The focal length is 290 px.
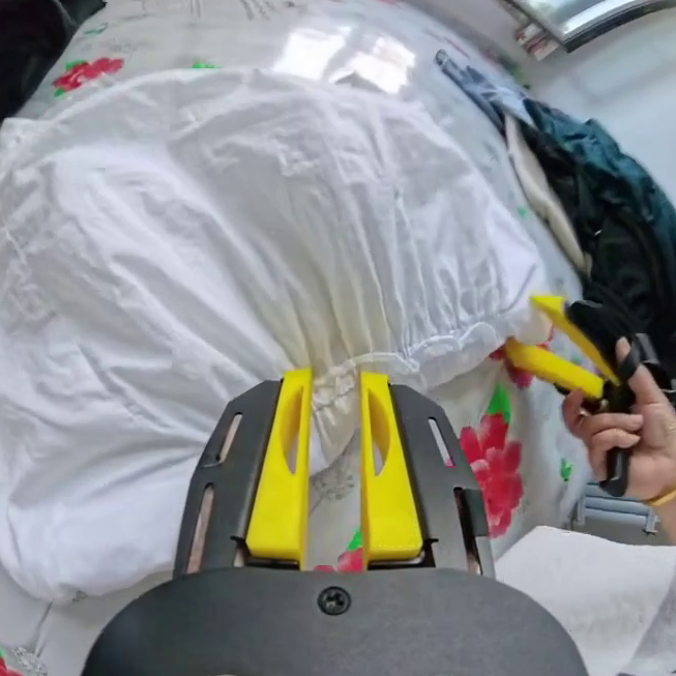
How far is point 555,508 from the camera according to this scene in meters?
0.34

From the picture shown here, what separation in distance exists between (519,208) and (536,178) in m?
0.18

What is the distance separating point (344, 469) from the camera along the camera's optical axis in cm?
22.0

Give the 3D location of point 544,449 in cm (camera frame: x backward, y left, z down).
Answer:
(-35.4, -31.5, 16.0)

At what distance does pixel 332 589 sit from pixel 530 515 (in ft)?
1.42

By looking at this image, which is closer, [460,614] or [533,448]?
[460,614]

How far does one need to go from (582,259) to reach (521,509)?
64.3cm

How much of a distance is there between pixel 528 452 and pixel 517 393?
3.48 inches

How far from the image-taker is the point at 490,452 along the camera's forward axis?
11.70 inches

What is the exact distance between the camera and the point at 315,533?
0.637ft

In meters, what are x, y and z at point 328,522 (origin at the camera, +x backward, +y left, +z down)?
(-0.202, 0.008, 0.146)

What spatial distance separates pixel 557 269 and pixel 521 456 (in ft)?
1.43

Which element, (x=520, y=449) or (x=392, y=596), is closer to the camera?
(x=392, y=596)

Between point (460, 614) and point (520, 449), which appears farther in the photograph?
point (520, 449)

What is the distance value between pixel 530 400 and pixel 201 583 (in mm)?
442

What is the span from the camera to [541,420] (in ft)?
1.19

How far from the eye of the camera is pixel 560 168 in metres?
0.56

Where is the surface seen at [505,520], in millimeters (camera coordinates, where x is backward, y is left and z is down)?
(-286, -216, 226)

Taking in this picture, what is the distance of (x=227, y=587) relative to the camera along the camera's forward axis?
41mm

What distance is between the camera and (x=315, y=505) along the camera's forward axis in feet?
0.66

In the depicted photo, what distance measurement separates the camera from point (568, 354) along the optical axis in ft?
1.50
